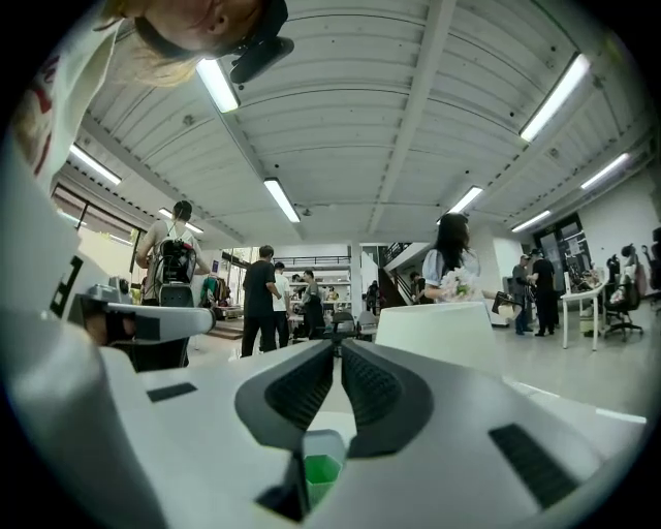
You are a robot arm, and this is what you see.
Comparing the spot at pixel (345, 209) and the spot at pixel (435, 161), the smaller distance from the camera belongs to the spot at pixel (435, 161).
Depth comparison of the spot at pixel (374, 190) and the spot at pixel (217, 216): the farther is the spot at pixel (217, 216).
The distance from the camera to the spot at pixel (314, 224) comes out to 3.98 m.
